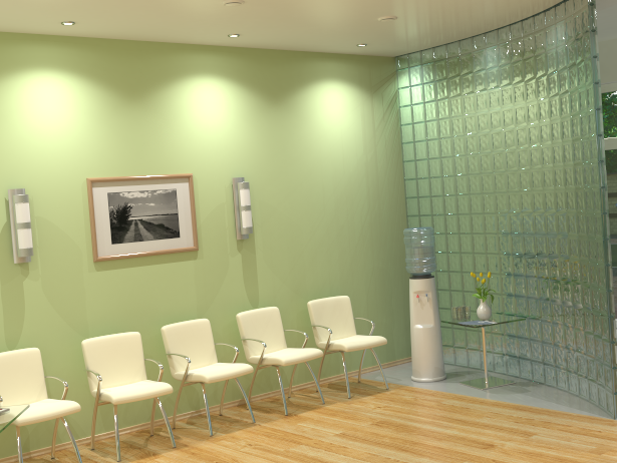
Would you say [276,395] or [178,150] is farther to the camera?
[276,395]

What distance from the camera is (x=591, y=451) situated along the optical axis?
6.03 meters

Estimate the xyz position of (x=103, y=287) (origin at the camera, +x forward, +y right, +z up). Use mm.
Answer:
(7573, -1707, -465)

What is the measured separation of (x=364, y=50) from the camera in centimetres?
911

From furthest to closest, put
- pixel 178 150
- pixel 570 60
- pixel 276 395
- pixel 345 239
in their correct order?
pixel 345 239 > pixel 276 395 > pixel 178 150 > pixel 570 60

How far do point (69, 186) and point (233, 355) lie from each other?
7.15 feet

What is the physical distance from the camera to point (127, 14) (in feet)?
22.1

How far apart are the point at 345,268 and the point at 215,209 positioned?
167cm

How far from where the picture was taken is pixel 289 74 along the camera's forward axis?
8801 millimetres

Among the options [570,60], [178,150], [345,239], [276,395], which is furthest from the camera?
[345,239]

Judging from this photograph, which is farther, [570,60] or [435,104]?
[435,104]

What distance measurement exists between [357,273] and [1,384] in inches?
150

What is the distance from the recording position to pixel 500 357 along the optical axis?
28.6 feet

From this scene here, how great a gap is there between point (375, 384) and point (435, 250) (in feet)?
5.32

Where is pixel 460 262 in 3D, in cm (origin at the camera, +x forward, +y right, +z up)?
(912, 158, -32)

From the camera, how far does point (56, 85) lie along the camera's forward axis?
7351 mm

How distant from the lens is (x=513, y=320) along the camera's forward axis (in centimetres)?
816

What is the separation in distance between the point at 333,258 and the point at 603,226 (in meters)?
3.14

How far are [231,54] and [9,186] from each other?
8.00 ft

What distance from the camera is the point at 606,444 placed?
616cm

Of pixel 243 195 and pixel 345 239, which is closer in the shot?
pixel 243 195

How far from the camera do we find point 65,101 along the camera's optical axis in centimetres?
739

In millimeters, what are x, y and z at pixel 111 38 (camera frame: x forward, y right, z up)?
(7637, -1659, 1635)
